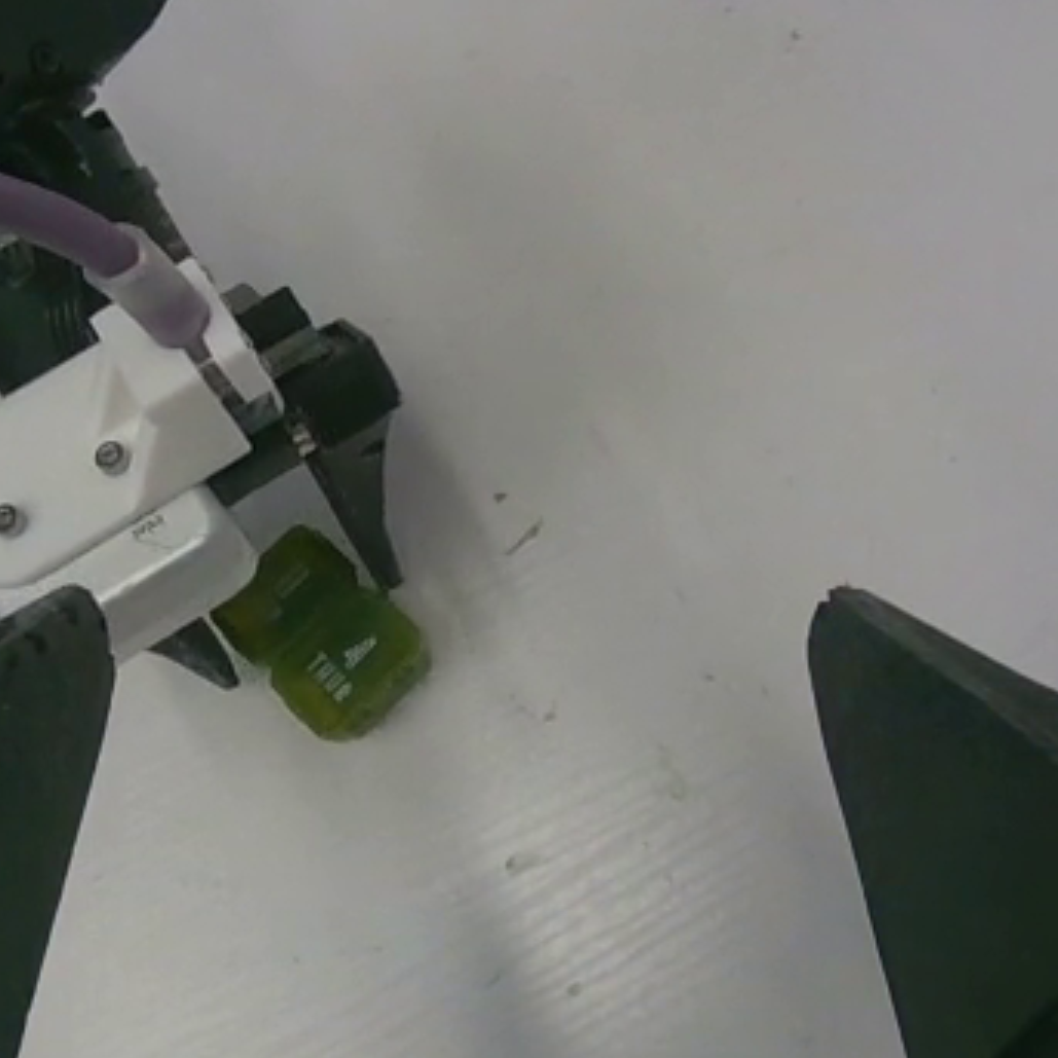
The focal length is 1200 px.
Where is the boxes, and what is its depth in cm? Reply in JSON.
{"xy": [322, 627], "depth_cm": 35.1}
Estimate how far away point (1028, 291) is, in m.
0.38
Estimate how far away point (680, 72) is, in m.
0.44
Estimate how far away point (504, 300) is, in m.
0.41
